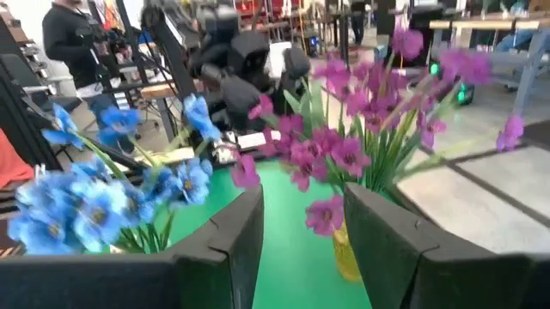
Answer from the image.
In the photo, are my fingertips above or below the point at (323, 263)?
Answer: above
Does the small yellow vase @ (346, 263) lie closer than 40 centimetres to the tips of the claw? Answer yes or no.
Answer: yes
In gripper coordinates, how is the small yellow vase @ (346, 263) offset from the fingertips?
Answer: right by 9.0 centimetres; down by 22.5 centimetres; forward by 21.1 centimetres
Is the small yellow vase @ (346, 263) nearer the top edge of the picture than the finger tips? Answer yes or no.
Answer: no
